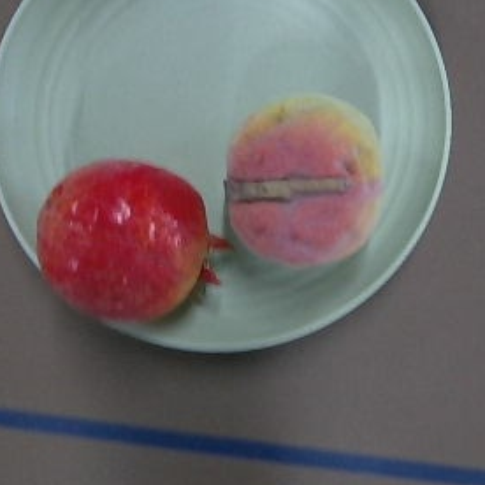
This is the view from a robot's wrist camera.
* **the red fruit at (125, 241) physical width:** 0.08 m
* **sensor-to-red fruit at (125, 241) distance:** 0.36 m
